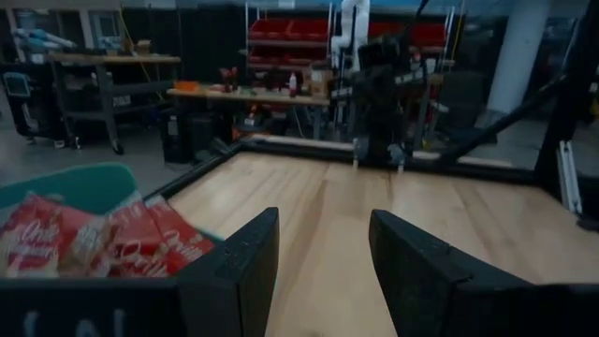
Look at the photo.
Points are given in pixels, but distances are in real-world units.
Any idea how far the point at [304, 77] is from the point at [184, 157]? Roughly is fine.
1.5m.

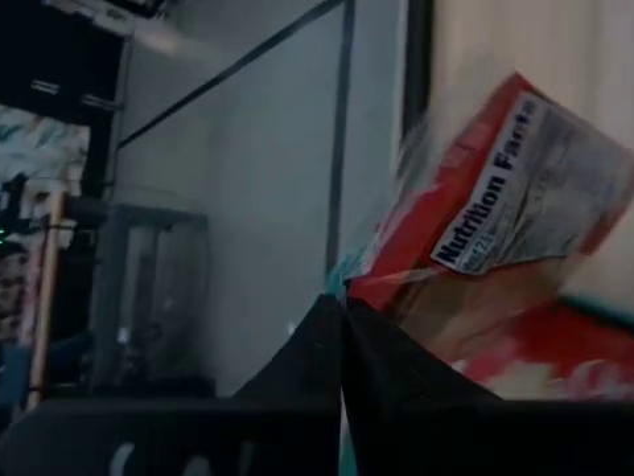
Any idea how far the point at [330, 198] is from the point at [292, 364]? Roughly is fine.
1.7m.

